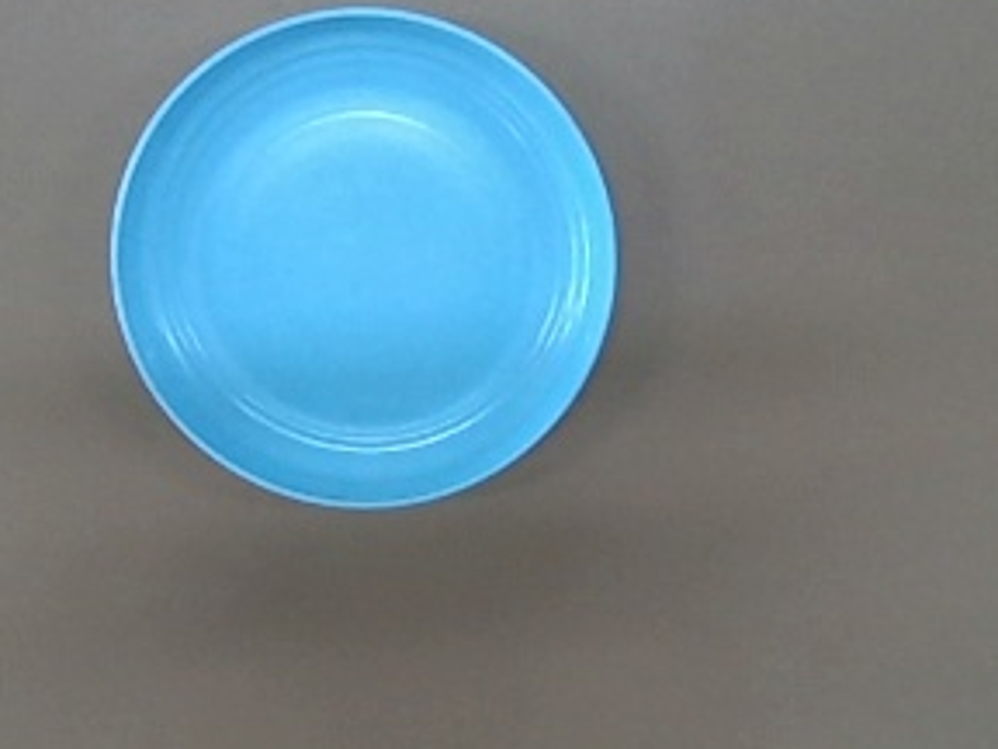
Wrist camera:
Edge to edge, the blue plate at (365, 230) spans 7.8 inches.
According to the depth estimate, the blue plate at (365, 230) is 21.3 inches from the camera.
